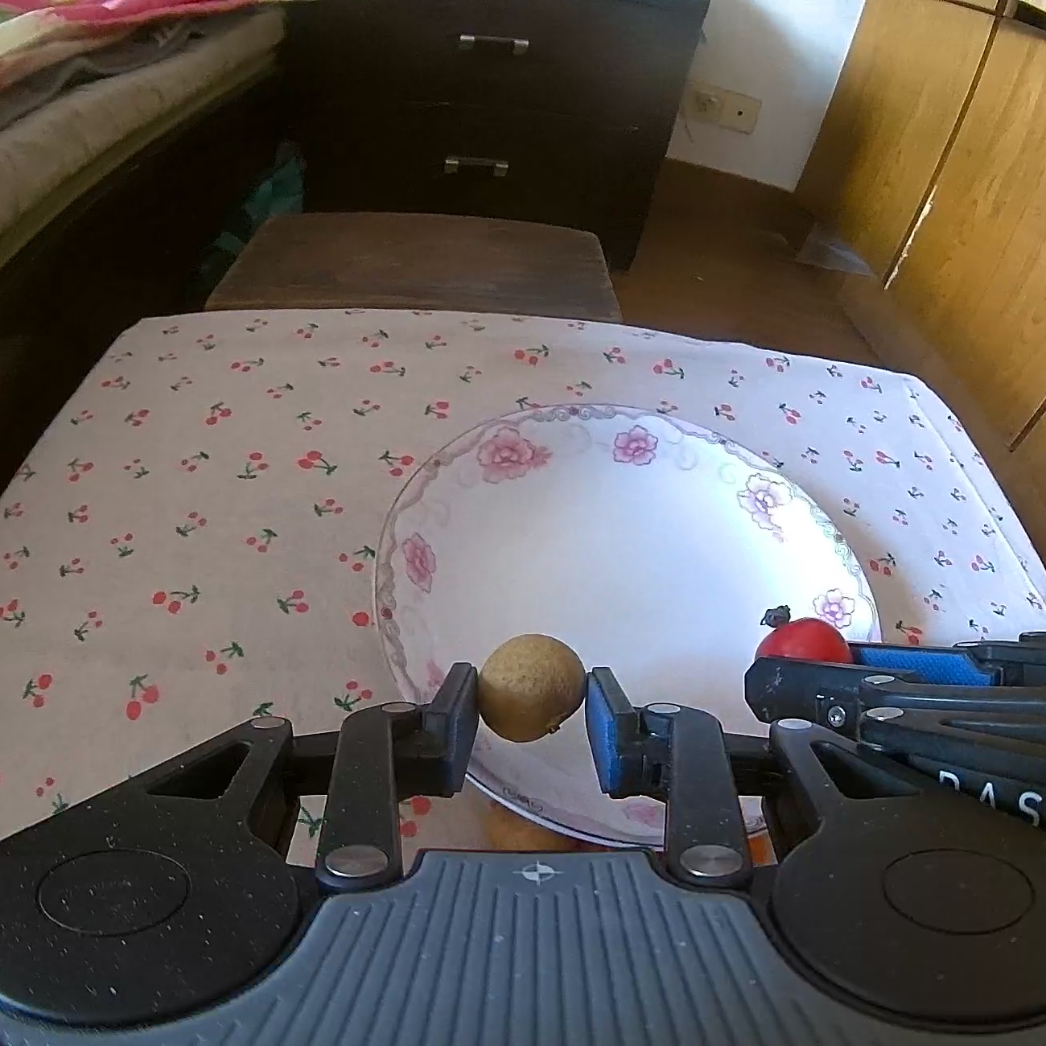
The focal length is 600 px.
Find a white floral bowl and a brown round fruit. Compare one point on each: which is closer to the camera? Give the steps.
White floral bowl: pixel (630, 535), depth ≈ 24.7 cm
Brown round fruit: pixel (532, 681), depth ≈ 14.1 cm
Depths: 14.1 < 24.7
Closer to the camera: brown round fruit
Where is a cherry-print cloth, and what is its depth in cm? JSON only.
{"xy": [170, 575], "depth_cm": 20.5}
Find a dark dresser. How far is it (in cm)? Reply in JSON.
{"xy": [532, 110], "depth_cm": 69.0}
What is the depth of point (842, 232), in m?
0.99
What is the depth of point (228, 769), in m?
0.08
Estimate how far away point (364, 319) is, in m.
0.33
